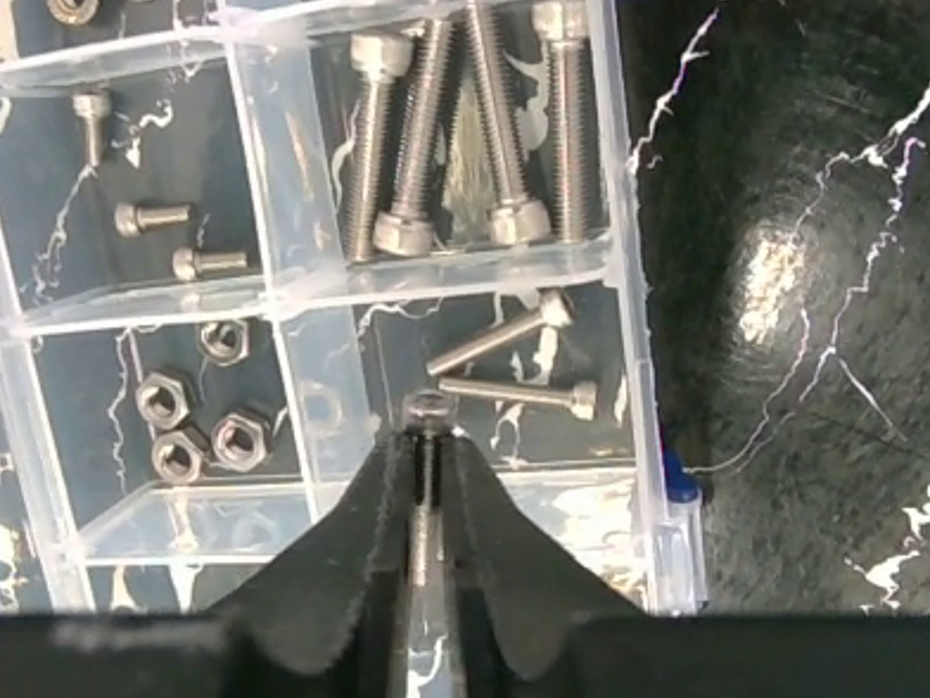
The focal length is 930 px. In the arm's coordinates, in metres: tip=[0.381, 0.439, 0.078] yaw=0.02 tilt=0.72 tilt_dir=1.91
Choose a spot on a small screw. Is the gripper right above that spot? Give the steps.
Small screw: at (551, 314)
Going straight down, the gripper lands at: (500, 371)
Offset right in the image ~ 0.010 m
Offset up in the image ~ 0.013 m
Image right, in the arm's axes = (cos(yaw), sin(yaw)) = (cos(0.02), sin(0.02)) = (1.000, 0.020)
Image up, in the arm's axes = (-sin(yaw), cos(yaw)) = (-0.020, 1.000)
Move = offset right * image right + offset up * image up = 0.010 * (1.000, 0.020) + 0.013 * (-0.020, 1.000) = (0.010, 0.013) m
Goal = tip + move = (0.381, 0.439) + (0.010, 0.013) = (0.391, 0.452) m
Distance to move = sqrt(0.010**2 + 0.013**2) = 0.016 m
Lined up (within 0.02 m)? 0.016 < 0.02, so yes
